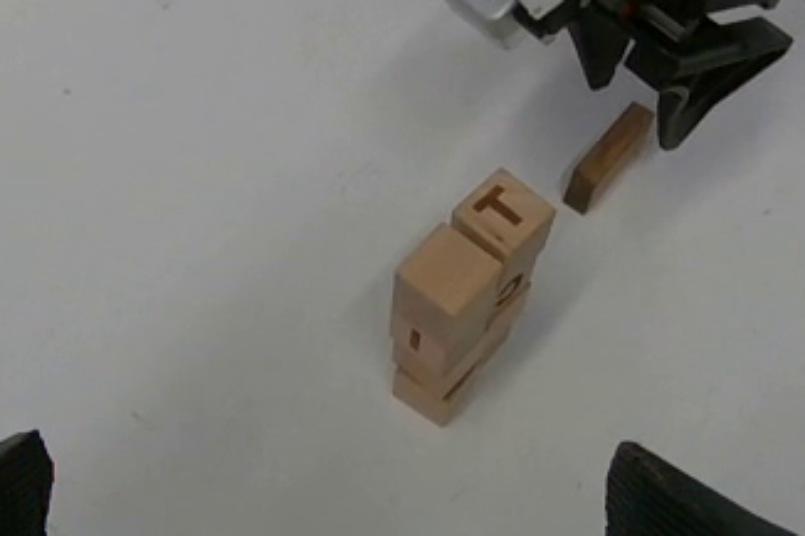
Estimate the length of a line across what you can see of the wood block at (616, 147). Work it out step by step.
Physical size ~ 6.7 cm
Edge pixels: (569, 203), (648, 109)
Size in the image = sqrt((648 - 569)**2 + (203 - 109)**2) = 123 px
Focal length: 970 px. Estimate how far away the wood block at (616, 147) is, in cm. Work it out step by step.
Depth = focal length * physical size / size in the image = 970 * 6.7 / 123 = 52.8 cm
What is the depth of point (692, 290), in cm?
49.7
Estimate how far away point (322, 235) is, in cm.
50.8
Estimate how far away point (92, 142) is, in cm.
53.3
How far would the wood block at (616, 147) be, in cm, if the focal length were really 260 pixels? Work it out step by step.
Depth = focal length * physical size / size in the image = 260 * 6.7 / 123 = 14.2 cm
